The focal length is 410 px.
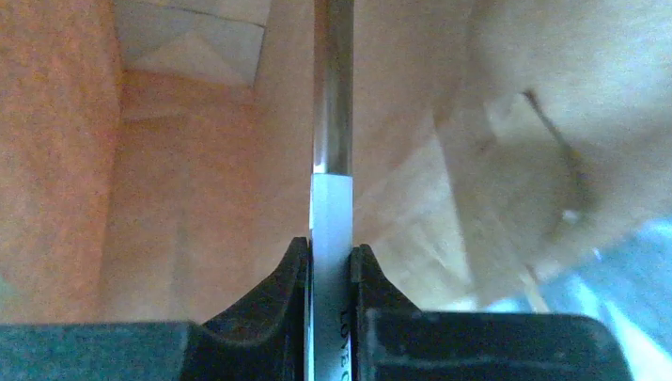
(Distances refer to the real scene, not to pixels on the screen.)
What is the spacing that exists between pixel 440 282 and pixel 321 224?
9.5 cm

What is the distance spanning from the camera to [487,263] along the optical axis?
0.541 ft

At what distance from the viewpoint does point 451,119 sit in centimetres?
16.8

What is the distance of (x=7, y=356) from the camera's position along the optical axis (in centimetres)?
3.3

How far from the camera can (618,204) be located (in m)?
0.114

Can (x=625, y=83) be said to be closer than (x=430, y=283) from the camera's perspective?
Yes

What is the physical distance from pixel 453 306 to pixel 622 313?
0.079 m

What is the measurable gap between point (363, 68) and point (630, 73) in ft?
0.451

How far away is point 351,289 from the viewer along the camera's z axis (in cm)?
10.6

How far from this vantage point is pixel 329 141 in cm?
13.5

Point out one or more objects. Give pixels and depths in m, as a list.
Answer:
- white-handled metal utensil (332,202): 0.129 m

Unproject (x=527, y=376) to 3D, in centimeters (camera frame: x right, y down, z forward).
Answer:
(1.4, 1.4, 3.0)

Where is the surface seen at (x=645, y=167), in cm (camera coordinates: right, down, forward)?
(8.4, -0.6, 10.6)

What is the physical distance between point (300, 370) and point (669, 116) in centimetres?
10.9

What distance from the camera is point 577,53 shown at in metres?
0.117

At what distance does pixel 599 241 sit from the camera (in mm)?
121

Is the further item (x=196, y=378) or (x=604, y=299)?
(x=604, y=299)

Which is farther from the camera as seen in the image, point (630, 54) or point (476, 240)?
point (476, 240)
